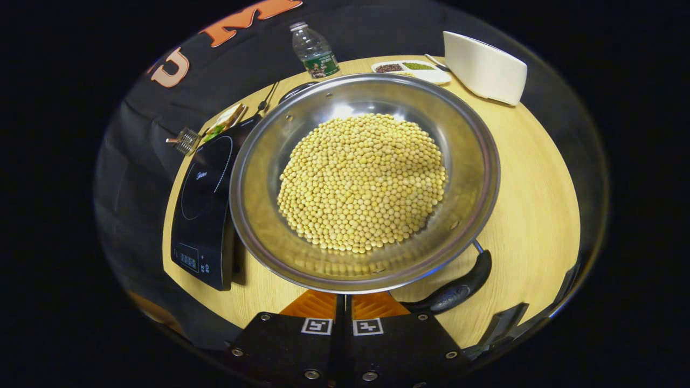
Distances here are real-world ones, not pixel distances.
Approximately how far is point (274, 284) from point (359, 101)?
279 mm

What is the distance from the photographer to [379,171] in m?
0.165

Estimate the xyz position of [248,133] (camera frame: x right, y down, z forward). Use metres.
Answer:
(-0.157, -0.117, 0.227)

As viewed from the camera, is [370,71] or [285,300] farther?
[370,71]

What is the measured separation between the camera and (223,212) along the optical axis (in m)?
0.180

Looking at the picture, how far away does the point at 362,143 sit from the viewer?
0.179 m

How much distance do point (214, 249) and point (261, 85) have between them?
72.0 cm

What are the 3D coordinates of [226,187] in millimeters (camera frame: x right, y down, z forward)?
(-163, -17, 194)

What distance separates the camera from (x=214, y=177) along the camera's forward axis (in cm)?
21.3

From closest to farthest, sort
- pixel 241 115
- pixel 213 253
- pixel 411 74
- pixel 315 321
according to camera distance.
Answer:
pixel 315 321
pixel 213 253
pixel 411 74
pixel 241 115

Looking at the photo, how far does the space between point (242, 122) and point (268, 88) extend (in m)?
0.311

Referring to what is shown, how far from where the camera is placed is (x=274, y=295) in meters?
0.168

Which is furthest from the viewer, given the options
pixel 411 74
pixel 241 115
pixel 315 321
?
pixel 241 115

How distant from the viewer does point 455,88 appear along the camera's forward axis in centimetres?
21.2

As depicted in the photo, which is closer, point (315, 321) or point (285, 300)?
point (315, 321)

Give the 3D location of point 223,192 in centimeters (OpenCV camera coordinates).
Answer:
(-16.8, -0.9, 19.3)

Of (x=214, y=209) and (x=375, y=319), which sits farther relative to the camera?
(x=214, y=209)

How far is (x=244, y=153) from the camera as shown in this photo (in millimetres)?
170

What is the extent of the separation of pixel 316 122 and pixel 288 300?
25.4 cm

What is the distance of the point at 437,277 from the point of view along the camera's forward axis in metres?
0.132

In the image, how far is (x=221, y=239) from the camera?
165 mm

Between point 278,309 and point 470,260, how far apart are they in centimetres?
22.6

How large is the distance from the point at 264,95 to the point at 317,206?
0.473 meters
